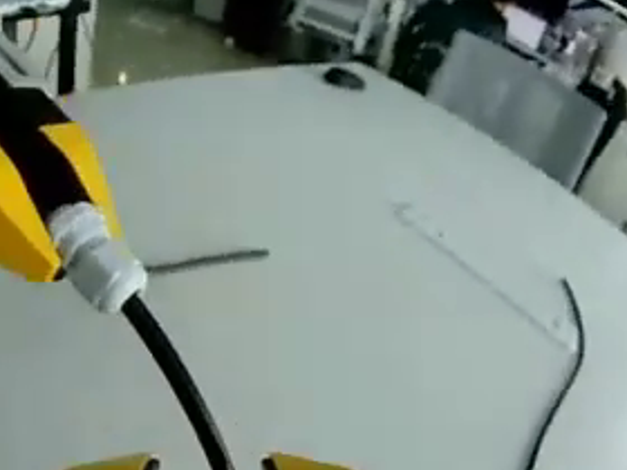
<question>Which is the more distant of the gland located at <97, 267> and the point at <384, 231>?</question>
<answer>the point at <384, 231></answer>
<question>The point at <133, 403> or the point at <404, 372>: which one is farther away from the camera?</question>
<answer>the point at <404, 372></answer>
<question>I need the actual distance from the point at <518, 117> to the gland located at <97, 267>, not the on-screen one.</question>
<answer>117.5 centimetres</answer>
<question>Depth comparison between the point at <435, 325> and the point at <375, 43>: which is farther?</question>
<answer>the point at <375, 43></answer>
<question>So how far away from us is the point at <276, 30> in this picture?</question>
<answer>337.9 centimetres</answer>
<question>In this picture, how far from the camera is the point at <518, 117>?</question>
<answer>109.1 centimetres</answer>
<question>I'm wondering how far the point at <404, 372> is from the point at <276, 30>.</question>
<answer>342.5 centimetres</answer>
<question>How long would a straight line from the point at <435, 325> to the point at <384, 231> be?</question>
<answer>15.0 centimetres</answer>
